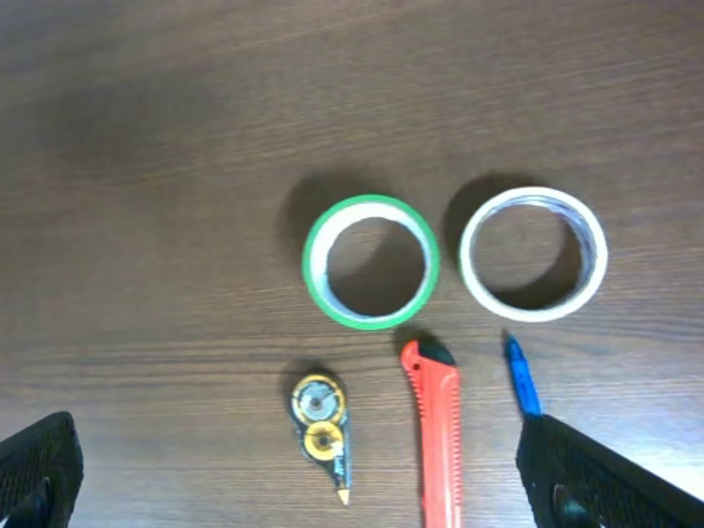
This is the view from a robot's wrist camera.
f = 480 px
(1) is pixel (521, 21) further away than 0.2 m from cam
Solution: yes
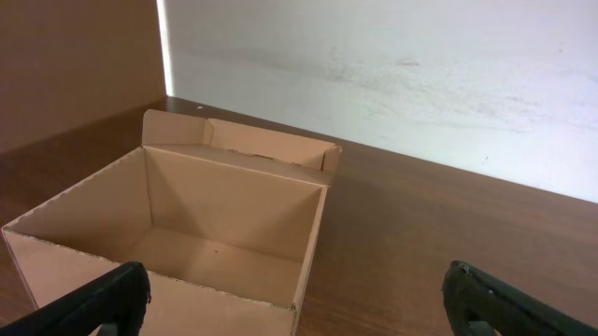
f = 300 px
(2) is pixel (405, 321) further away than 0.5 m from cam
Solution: no
